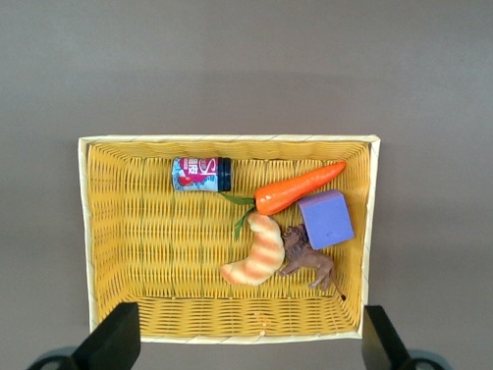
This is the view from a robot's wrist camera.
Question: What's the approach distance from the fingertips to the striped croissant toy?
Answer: ~37.0 cm

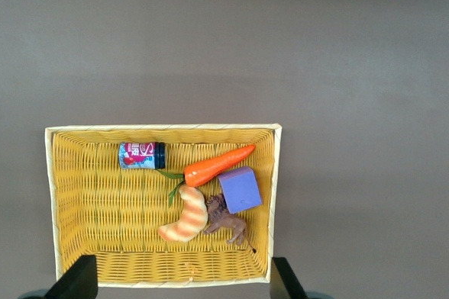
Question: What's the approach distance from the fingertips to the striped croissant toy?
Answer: ~36.6 cm

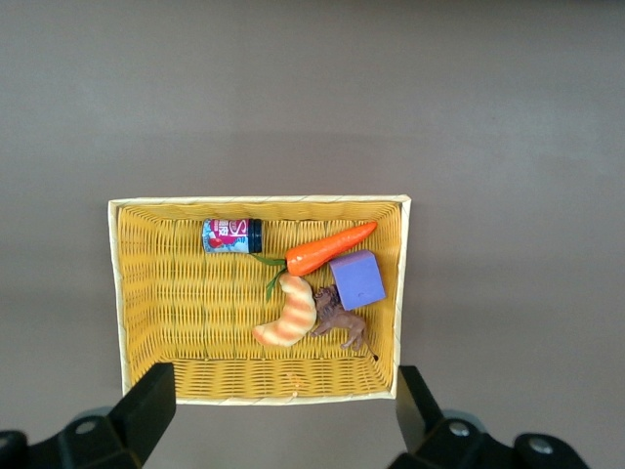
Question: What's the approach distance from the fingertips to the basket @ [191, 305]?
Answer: ~39.5 cm

